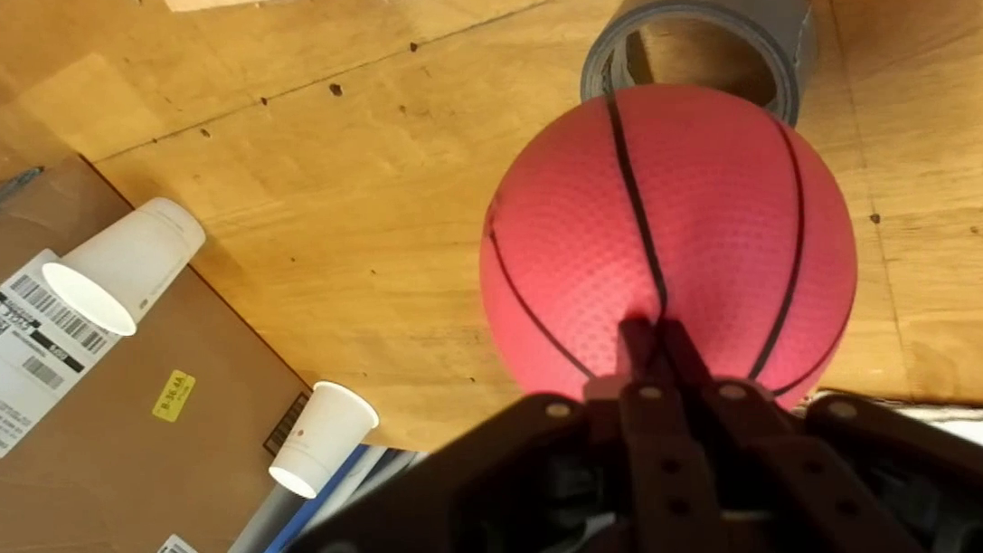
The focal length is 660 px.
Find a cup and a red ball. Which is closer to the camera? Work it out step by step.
Cup: at (110, 278), depth ~ 54.7 cm
Red ball: at (677, 222), depth ~ 16.5 cm
Comparison: 16.5 < 54.7
Answer: red ball
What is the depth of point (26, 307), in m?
0.57
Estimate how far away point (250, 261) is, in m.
0.64
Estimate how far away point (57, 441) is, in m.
0.58
